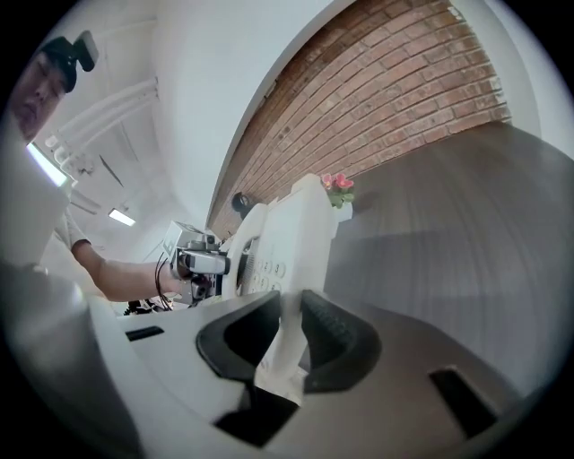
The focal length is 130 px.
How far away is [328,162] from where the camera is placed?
727 mm

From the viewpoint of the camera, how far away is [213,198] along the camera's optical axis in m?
1.82

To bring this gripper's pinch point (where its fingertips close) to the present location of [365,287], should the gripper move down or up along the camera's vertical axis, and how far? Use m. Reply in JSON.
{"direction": "down", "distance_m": 0.062}

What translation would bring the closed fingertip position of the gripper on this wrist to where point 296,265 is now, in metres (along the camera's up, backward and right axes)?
(0.018, -0.009, 0.011)

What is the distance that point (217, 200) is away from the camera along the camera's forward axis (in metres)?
2.01

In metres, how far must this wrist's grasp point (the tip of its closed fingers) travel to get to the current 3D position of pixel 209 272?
0.14

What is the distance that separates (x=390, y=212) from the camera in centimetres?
31.3

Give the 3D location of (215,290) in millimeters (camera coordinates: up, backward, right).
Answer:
(-118, -217, -139)

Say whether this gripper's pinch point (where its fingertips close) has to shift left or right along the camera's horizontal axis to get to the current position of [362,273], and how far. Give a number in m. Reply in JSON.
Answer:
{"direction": "right", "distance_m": 0.154}

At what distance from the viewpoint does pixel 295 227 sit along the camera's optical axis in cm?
12.8

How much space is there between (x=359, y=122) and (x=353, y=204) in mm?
410

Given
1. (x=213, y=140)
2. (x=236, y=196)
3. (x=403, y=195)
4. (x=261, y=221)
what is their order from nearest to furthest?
(x=261, y=221)
(x=403, y=195)
(x=213, y=140)
(x=236, y=196)

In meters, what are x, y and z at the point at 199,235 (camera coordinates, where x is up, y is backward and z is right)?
(-0.019, -0.253, -0.193)

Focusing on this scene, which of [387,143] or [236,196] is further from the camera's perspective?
[236,196]

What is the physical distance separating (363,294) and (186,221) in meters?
4.65

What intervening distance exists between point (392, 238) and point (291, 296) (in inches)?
10.60

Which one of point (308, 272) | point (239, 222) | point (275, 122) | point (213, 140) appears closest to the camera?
point (308, 272)

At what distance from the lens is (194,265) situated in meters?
0.18

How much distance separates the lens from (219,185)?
147.8cm

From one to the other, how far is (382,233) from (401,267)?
0.11m

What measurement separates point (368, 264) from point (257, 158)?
1040 mm

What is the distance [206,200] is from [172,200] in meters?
2.77

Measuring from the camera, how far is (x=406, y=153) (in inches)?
18.00

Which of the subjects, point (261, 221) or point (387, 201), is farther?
point (387, 201)

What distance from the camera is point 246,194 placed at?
1445 mm

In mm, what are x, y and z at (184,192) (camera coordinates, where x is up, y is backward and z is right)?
(722, -2388, -2269)

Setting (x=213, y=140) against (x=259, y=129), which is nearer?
(x=259, y=129)
